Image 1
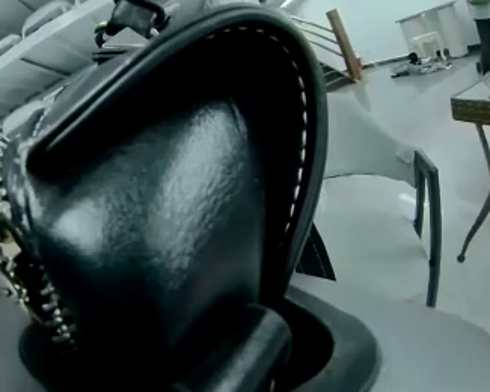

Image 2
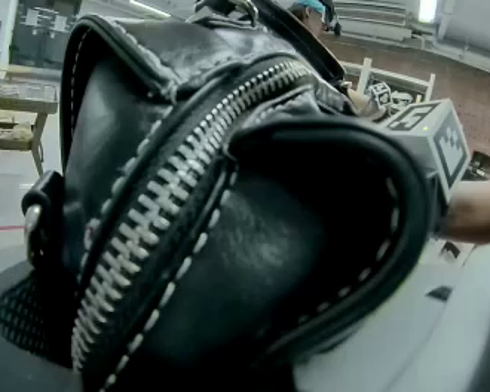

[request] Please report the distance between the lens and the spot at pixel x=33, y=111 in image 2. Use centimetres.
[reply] 74.8
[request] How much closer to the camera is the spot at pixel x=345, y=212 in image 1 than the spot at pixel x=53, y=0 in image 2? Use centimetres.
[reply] 155.4
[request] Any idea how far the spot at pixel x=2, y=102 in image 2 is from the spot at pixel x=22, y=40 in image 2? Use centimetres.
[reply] 467.8
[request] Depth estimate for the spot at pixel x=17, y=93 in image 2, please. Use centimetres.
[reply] 69.2
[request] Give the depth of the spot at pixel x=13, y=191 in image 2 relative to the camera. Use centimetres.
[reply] 96.6
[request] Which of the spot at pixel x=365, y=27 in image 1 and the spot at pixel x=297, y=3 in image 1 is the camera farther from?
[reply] spot at pixel x=297, y=3 in image 1
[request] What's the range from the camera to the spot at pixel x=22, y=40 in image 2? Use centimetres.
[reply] 234.3
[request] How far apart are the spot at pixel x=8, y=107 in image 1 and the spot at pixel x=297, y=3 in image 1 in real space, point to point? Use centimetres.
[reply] 592.6
